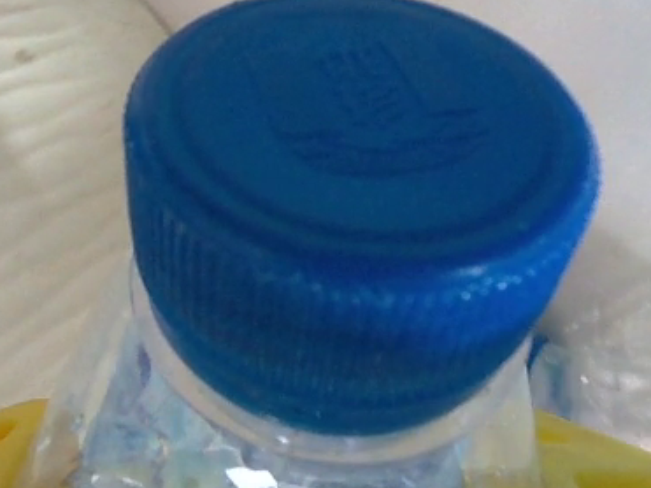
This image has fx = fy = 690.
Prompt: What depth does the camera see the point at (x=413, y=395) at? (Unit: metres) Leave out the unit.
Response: 0.067

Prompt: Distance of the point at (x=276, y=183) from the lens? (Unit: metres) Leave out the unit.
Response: 0.060

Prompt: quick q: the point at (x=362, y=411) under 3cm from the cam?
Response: No.

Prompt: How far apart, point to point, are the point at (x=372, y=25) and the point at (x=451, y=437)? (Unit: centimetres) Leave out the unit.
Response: 4.5

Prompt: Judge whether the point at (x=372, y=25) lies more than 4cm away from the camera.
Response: Yes.

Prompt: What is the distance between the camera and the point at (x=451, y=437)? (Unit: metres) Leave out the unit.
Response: 0.077

